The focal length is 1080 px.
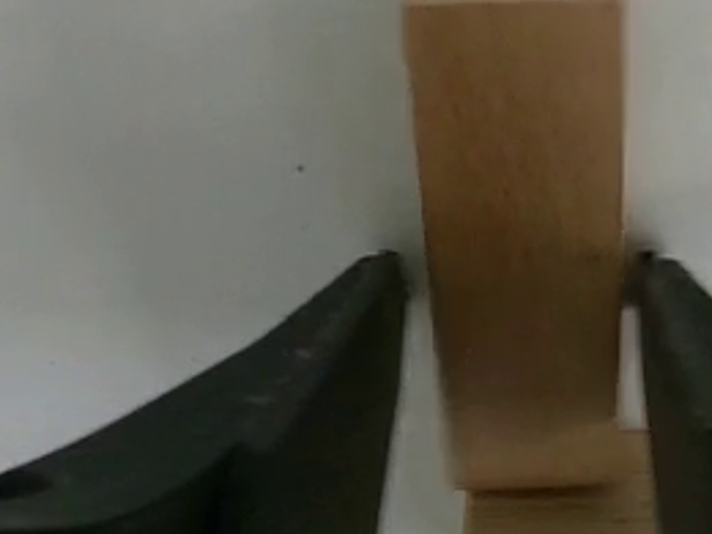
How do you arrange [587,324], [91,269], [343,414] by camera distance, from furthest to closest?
1. [91,269]
2. [587,324]
3. [343,414]

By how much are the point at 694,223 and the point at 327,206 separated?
5.0 centimetres

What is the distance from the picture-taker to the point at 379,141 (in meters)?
0.140

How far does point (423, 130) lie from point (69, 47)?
4.8 centimetres

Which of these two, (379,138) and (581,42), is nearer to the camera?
(581,42)

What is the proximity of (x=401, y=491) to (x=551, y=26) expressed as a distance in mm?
92

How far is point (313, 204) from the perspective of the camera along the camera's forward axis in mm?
148

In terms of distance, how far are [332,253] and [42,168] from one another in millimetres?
39

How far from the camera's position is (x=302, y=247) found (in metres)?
0.152

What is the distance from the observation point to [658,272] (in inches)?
5.02

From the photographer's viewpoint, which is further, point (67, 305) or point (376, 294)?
point (67, 305)

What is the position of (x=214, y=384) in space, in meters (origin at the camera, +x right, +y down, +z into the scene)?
(-0.012, 0.010, 0.102)

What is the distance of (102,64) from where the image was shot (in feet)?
0.459

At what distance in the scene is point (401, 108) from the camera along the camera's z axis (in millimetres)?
137

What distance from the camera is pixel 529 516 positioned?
15.2 centimetres

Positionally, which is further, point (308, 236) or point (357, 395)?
point (308, 236)

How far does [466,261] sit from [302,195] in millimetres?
28

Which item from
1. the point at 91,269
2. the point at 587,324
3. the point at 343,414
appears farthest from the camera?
the point at 91,269

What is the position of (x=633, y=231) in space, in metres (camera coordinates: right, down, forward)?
(0.038, -0.005, 0.143)

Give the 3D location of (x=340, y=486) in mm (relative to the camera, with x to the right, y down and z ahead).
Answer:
(-1, 21, 111)

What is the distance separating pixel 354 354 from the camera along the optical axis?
4.55 inches

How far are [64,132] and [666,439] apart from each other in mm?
89

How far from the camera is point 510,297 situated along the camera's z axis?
5.25 inches
